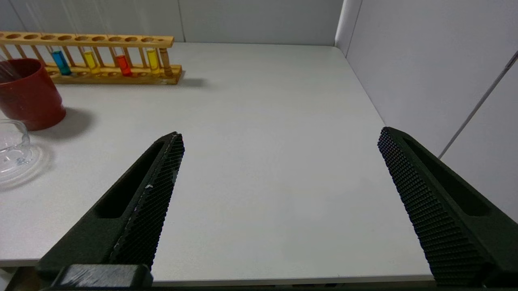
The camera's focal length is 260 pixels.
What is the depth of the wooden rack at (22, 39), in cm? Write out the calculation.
Actual size: about 9.4 cm
Edges: (90, 83), (91, 34)
Size in the image = sqrt((91 - 90)^2 + (83 - 34)^2) = 49 px
Distance = focal length * actual size / size in the image = 260 * 9.4 / 49 = 49.9 cm
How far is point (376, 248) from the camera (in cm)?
30.0
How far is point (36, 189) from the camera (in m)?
0.342
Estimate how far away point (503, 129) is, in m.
0.285
